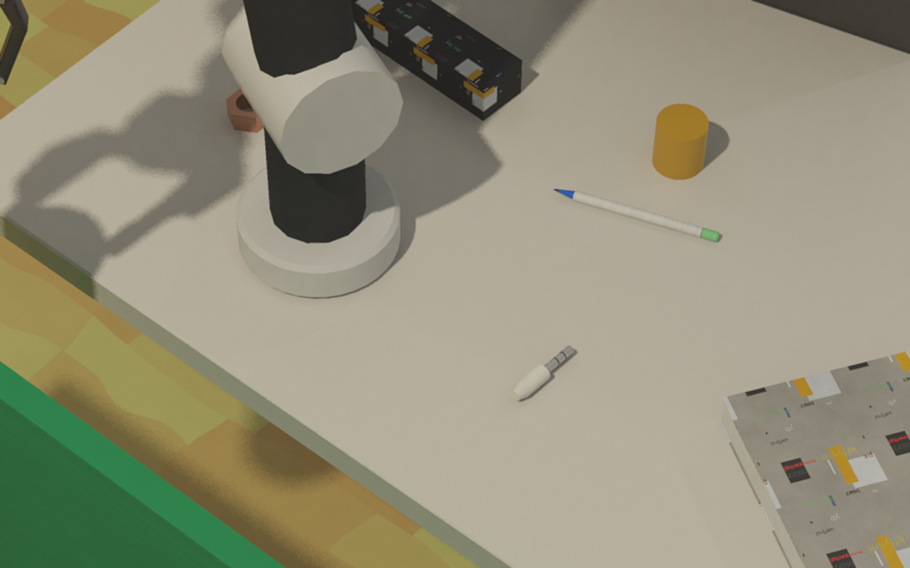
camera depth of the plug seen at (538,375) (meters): 1.7
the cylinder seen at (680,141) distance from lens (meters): 1.8
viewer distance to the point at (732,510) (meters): 1.6
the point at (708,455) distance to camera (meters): 1.7
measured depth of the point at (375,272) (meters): 1.7
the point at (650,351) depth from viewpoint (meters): 1.7
